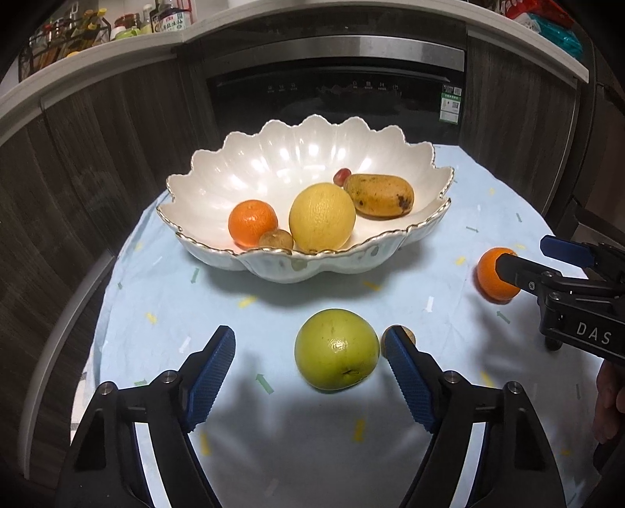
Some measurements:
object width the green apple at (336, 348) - 46mm.
